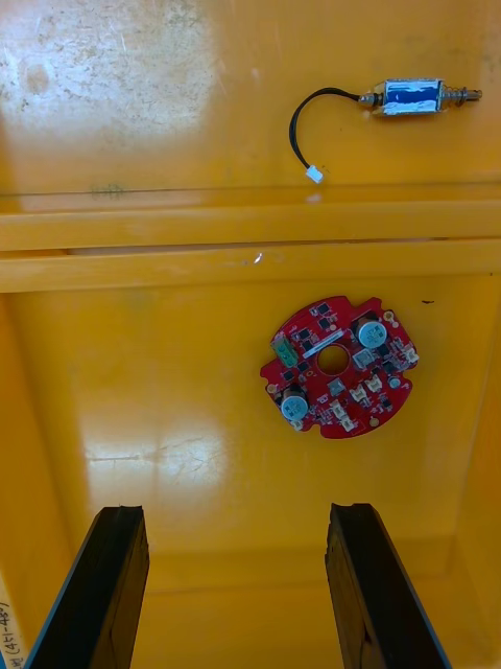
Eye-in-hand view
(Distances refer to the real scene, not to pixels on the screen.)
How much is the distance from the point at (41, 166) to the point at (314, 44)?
6.1 in
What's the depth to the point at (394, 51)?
8.1 in
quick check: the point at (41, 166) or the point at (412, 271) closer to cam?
the point at (412, 271)
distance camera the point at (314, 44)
8.0 in
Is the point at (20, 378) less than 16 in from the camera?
yep
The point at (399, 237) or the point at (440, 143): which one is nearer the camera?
the point at (399, 237)
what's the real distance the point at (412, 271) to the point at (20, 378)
9.2 in
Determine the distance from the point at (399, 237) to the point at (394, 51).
4.2 in
